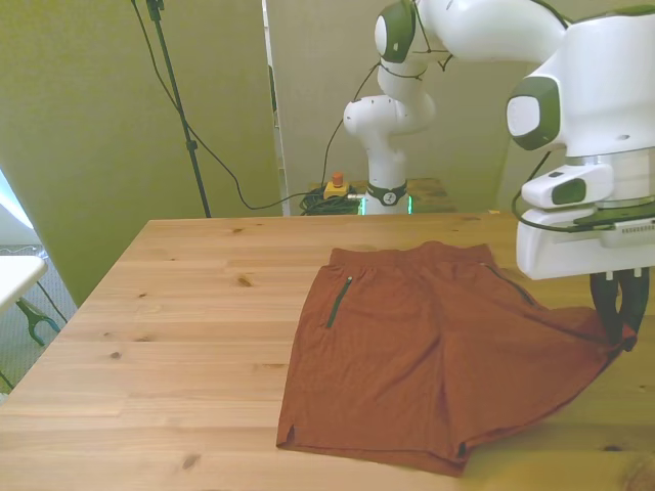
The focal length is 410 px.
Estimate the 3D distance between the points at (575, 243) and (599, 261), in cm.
3.0
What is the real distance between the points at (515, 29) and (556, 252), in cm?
34.1
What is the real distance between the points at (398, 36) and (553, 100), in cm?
39.0
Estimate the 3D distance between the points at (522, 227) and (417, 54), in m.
0.464
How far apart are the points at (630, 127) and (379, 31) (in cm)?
50.6
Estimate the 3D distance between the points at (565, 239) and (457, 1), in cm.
38.1
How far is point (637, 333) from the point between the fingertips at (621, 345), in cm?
2.3
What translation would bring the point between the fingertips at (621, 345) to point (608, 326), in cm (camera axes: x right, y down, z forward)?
-1.8, -2.1, -0.4
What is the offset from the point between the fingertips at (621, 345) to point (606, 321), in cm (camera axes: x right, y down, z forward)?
-1.9, -2.7, -0.3
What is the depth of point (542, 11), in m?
0.552
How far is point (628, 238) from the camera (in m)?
0.411
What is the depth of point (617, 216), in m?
0.399
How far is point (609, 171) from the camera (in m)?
0.381
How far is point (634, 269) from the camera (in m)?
0.424
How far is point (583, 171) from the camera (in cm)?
39.9
